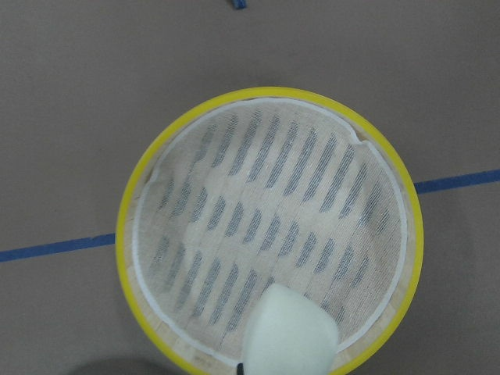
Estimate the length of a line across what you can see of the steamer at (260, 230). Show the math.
Real size ≈ 22.8 cm
Endpoints: (116, 230), (423, 230)
Size in pixels = 423 - 116 = 307 px
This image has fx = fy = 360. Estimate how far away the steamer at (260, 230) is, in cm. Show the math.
Depth = focal length × real size / size in pixels = 360 × 22.8 / 307 = 26.7 cm
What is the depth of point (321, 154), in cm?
29.0
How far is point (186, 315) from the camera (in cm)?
30.1
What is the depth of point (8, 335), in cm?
34.6
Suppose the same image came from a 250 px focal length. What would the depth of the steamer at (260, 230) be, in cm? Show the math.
Depth = focal length × real size / size in pixels = 250 × 22.8 / 307 = 18.6 cm
